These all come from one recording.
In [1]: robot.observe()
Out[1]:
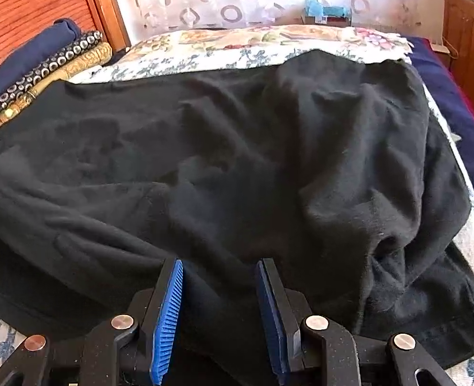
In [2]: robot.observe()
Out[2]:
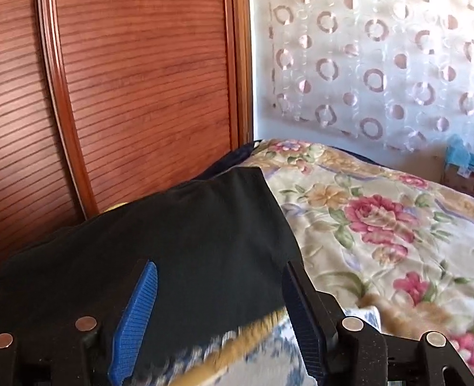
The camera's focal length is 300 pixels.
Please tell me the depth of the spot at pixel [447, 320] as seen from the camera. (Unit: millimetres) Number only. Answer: 536
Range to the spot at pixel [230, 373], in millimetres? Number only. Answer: 256
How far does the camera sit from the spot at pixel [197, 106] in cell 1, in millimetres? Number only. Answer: 276
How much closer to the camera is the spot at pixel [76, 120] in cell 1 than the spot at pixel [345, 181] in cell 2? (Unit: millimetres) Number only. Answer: 780
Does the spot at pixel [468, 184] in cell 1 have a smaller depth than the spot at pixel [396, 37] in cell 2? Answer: yes
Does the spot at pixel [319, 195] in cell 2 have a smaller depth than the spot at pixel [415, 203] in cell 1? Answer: no
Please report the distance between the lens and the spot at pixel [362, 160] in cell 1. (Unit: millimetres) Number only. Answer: 175
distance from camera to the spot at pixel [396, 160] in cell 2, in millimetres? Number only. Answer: 1675
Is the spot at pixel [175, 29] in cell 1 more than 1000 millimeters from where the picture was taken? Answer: yes
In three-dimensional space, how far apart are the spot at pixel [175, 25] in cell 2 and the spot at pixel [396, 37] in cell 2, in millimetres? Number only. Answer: 1268
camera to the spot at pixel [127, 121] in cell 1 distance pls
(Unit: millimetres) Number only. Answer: 290
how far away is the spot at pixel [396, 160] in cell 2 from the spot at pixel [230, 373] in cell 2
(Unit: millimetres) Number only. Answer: 1772
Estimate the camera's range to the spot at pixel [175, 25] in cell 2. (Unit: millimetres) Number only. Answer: 837
